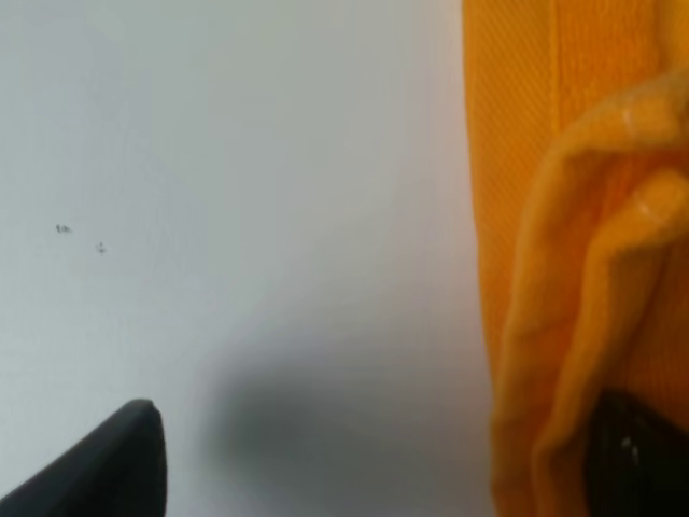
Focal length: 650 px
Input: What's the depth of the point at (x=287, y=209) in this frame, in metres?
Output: approx. 0.135 metres
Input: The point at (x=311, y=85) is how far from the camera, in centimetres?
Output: approx. 13.5 centimetres
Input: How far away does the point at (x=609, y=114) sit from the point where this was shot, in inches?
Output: approx. 4.5 inches
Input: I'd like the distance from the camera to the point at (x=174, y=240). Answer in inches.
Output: approx. 5.3 inches
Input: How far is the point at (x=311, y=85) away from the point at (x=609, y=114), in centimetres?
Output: approx. 5.8 centimetres
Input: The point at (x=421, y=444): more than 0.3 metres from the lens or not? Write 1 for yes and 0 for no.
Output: 0
